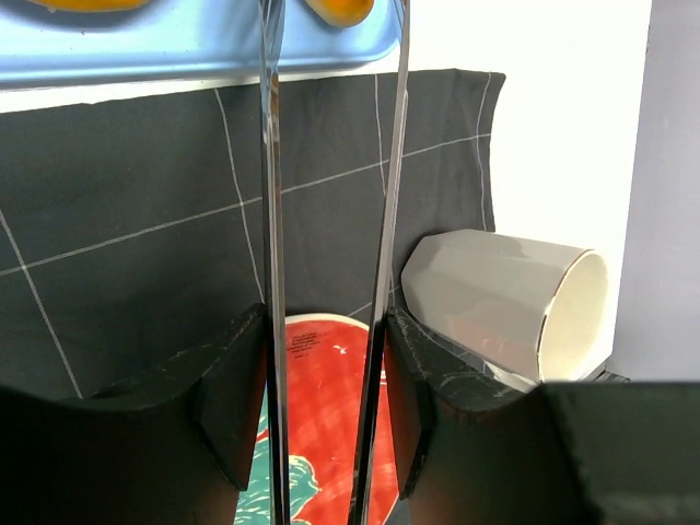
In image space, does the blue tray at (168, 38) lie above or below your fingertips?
Above.
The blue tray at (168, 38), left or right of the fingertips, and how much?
2.7 inches to the left.
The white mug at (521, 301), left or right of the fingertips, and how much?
3.9 inches to the right.
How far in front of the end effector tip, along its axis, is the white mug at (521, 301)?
1.8 inches.
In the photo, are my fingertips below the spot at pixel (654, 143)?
Yes.
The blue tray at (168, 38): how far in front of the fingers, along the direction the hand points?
4.2 inches.
